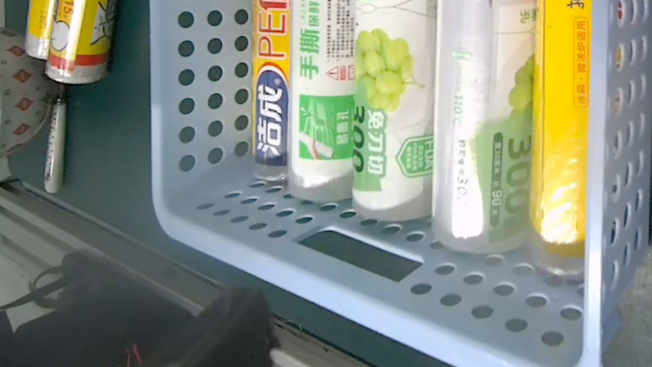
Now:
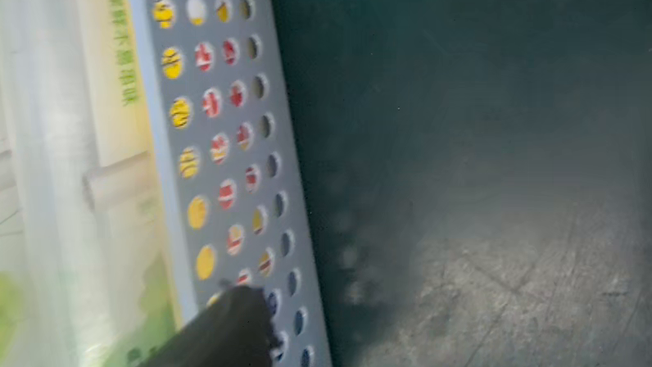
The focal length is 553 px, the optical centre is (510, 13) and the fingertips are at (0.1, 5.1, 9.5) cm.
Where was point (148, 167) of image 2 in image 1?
out of view
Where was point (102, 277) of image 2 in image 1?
[486, 64]
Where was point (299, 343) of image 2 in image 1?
[635, 184]
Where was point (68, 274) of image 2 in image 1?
[464, 52]
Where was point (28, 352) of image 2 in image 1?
[413, 108]
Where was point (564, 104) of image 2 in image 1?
out of view
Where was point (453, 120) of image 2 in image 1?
out of view
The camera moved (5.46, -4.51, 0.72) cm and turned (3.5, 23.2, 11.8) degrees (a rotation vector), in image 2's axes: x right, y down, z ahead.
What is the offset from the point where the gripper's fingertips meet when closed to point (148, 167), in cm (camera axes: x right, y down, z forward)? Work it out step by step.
Same point in image 1: out of view, so can't triangulate
Depth ≈ 20.9 cm
Right of the camera ≈ -13.8 cm
Down from the camera ≈ 5.5 cm
From the fingertips = (right, down, depth) - fingertips = (-13.8, 5.5, 20.9) - (0.1, 5.1, 9.5) = (-13.9, 0.4, 11.4) cm
Between the fingers? no
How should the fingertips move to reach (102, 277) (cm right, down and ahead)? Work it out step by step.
Same point in image 1: (486, 64)
Lens distortion: small
Without the rotation = (486, 64) rotated by (-3.5, -23.2, -11.8) degrees = (261, 135)
Disparity in x = 261 - 102 = 159 px
Pixels from centre = 261 - 510 = -249 px
Depth = (focal length · move right - pixels from centre · move ahead) / disparity = (553 · 5.46 - (-249) · 0.72) / 159 = (3019.38 - (-179.28)) / 159 = 3198.66 / 159 = 20.1 cm
Right of the camera ≈ -14.9 cm
Down from the camera ≈ 9.0 cm
From the fingertips = (right, down, depth) - fingertips = (-14.9, 9.0, 20.1) - (0.1, 5.1, 9.5) = (-15.0, 3.9, 10.6) cm
Between the fingers? no
